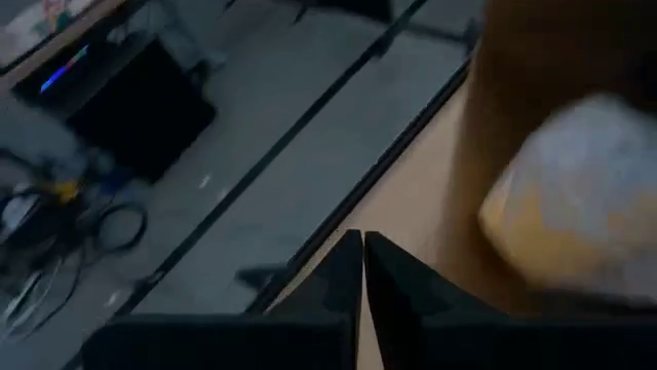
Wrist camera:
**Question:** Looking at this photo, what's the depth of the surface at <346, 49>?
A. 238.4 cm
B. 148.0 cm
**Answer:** A

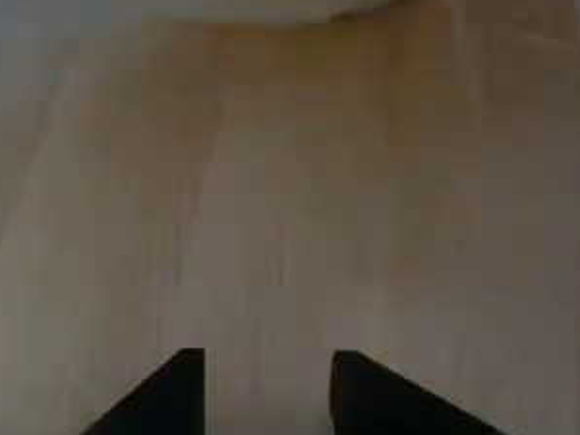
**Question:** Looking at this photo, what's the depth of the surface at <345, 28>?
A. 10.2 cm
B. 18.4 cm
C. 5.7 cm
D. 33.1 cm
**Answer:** B

